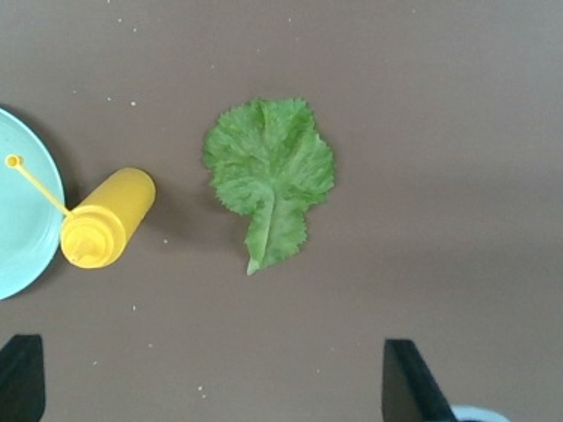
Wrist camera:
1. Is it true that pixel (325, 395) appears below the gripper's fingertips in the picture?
yes
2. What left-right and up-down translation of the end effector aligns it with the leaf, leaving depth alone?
2.5cm to the right, then 0.1cm up
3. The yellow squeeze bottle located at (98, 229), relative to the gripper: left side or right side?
left
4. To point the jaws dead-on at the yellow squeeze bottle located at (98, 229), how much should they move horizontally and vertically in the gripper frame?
9.8cm to the left, then 2.9cm down
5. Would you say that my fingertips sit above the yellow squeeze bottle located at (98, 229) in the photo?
no
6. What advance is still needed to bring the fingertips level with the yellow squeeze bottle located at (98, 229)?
24.0cm
